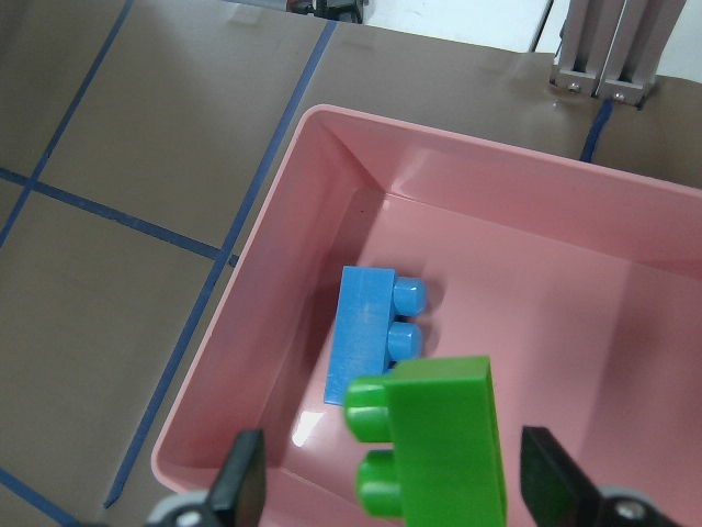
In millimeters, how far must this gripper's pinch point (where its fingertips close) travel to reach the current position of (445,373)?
30

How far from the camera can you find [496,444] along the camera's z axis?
170mm

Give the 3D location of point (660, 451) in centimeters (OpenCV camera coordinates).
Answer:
(18.9, 11.4, 31.0)

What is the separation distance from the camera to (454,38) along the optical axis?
0.502m

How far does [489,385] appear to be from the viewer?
166mm

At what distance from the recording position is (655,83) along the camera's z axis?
1.217ft

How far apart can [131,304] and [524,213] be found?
329 millimetres

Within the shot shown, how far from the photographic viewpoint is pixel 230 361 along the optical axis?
322mm

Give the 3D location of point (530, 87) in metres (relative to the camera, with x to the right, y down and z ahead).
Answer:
(0.138, -0.138, 0.395)

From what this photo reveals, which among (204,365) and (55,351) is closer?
(204,365)

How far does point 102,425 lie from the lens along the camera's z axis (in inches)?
16.34

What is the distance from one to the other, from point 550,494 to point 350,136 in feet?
0.836

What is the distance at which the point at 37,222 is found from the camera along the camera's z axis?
0.490 m

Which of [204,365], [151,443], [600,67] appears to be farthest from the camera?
[151,443]

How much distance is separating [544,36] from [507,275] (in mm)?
242

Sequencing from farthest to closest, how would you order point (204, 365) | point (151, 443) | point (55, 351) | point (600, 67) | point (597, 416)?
point (55, 351), point (151, 443), point (600, 67), point (597, 416), point (204, 365)

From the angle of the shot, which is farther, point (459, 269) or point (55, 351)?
point (55, 351)

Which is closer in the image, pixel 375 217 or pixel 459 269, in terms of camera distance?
pixel 459 269

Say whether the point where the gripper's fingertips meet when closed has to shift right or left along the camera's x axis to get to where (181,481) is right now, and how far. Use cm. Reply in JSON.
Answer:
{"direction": "left", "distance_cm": 10.8}

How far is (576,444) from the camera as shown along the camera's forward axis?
0.323 meters

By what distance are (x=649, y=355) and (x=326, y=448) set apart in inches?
8.85

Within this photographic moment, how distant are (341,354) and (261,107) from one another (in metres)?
0.243

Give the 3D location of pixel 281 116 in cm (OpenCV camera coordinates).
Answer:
(-6.3, -13.1, 44.9)

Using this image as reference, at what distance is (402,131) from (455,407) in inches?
7.29

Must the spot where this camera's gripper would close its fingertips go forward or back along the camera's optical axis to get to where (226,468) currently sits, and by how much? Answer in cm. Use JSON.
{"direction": "back", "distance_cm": 2.8}

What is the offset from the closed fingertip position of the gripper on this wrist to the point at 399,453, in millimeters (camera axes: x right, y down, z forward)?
(4, 8, 17)

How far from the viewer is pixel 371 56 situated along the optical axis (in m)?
0.440
